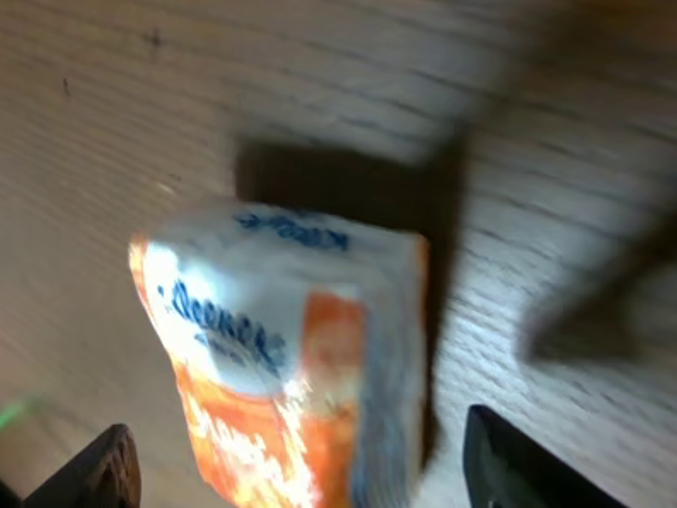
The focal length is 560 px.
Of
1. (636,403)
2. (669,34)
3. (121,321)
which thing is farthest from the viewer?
(121,321)

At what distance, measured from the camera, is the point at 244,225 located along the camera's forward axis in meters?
0.10

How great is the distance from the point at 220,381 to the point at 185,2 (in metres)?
0.07

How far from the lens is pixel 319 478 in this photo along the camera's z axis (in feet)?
0.32

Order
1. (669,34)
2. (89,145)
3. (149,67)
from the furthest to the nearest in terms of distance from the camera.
(89,145)
(149,67)
(669,34)

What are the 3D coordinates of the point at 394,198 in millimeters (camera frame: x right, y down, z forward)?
(10, -10, 102)

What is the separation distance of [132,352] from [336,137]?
0.12m

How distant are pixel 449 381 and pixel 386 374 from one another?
23mm

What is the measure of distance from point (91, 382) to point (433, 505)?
0.470 ft

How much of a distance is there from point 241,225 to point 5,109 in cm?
10.3

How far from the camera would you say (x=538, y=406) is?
0.350 ft

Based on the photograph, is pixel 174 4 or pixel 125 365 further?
pixel 125 365

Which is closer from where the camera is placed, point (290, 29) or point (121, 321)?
point (290, 29)

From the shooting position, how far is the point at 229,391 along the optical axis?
99mm

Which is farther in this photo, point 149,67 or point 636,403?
point 149,67

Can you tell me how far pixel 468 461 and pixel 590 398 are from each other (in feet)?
0.09

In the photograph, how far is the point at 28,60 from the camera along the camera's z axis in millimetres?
138

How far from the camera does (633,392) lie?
0.10 m

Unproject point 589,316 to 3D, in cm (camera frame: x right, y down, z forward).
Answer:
(4.0, 1.0, 9.4)

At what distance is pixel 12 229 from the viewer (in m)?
0.19

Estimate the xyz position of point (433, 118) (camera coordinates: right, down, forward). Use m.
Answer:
(0.015, -0.022, 0.091)

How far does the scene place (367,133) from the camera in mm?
99

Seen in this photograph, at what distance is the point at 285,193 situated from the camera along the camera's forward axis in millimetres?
114
